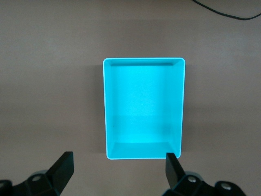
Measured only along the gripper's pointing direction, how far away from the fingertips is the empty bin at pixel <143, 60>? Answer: 13.7 in
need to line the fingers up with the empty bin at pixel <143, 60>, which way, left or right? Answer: right
